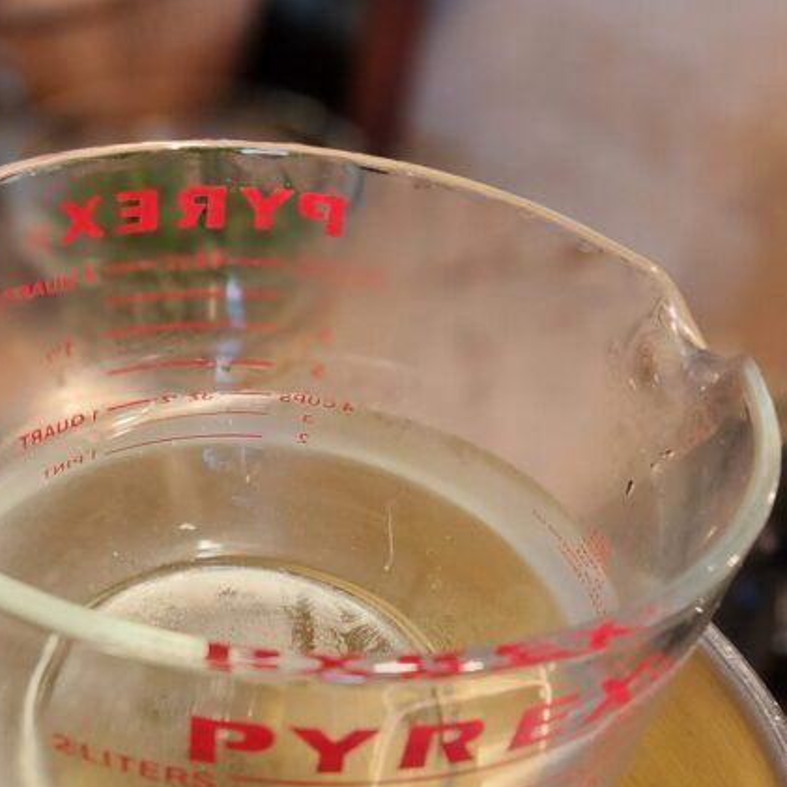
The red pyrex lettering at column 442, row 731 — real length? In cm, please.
7.9cm

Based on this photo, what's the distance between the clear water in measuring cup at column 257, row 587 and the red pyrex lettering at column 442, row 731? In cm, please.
9.1cm

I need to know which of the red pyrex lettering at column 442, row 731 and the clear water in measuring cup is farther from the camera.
the clear water in measuring cup

